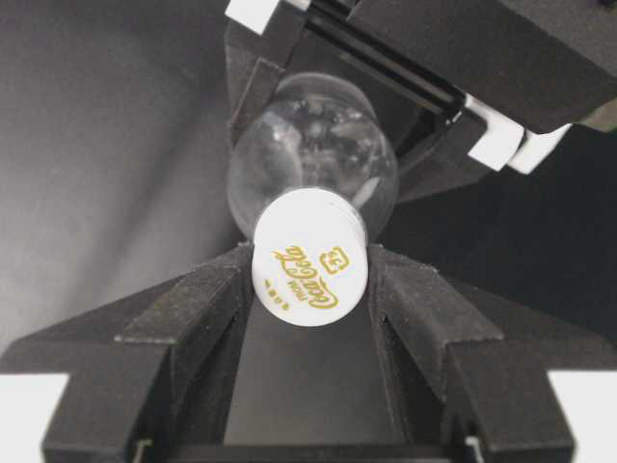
> how much further is the spot at (238,189) than the cap at (310,258) from the cam
2.7 inches
> What's the z-distance of the spot at (557,279) from the camera?
14.3 inches
> Check the photo: how much farther is the spot at (206,59) than the spot at (536,46)?
7.6 inches
> Distance from the spot at (206,59) to the cap at (310,258)?
8.0 inches
> Assess if the spot at (490,320) is at a larger distance from the camera than the spot at (451,162). Answer yes or no.
No
> How distant is the spot at (238,189) from the spot at (438,201)?
6.4 inches
